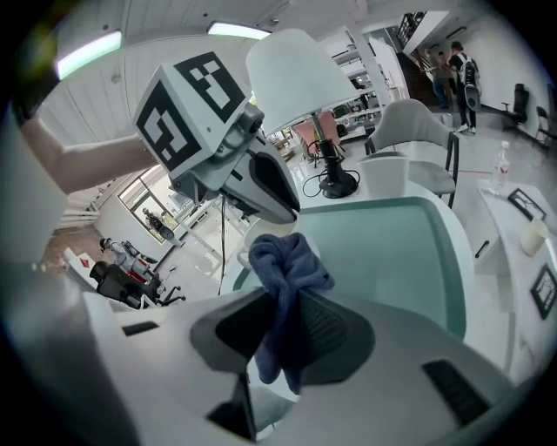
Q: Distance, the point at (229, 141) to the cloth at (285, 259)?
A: 113mm
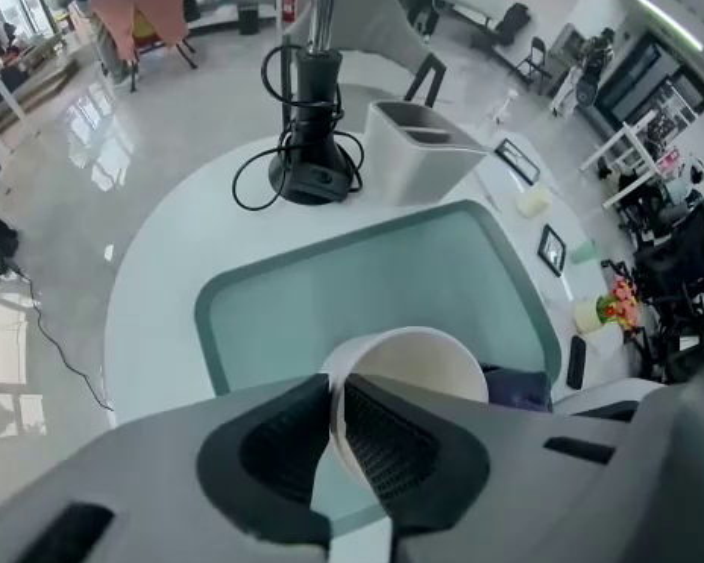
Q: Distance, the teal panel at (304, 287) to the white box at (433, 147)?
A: 164mm
